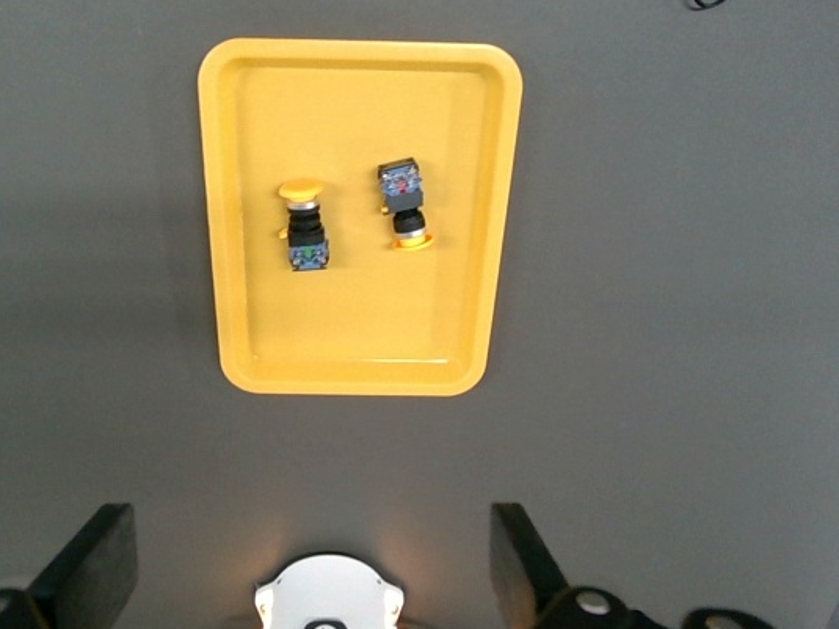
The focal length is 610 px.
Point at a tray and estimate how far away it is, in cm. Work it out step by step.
Position in the image: (384, 323)
Edge pixels: (356, 392), (361, 41)
Apparent size = sqrt((361 - 356)^2 + (392 - 41)^2) = 351 px
Physical size: about 33.2 cm
Depth = focal length * physical size / apparent size = 610 * 33.2 / 351 = 57.7 cm
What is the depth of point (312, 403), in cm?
66.0
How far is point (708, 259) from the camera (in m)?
0.587
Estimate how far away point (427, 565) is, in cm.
76.3
